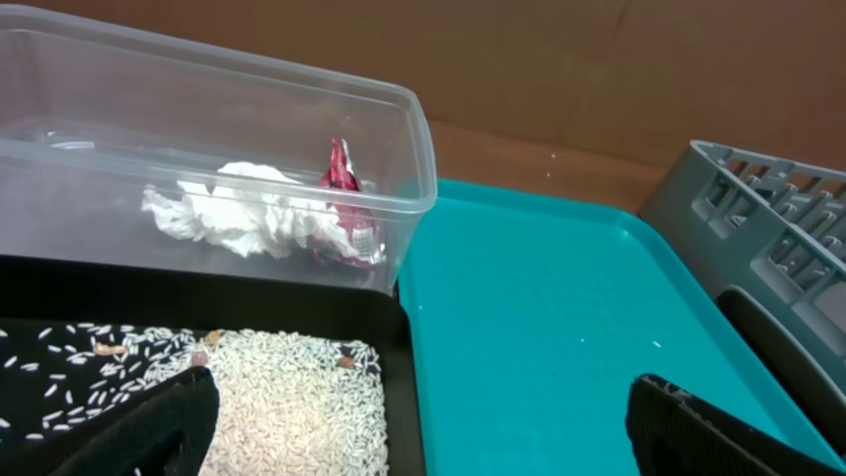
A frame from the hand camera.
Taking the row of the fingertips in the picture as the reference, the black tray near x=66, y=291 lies above it.
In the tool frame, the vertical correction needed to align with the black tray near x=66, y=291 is 5.7 cm down.
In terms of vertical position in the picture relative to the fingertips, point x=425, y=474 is further down.
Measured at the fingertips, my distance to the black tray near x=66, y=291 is 24.1 cm.
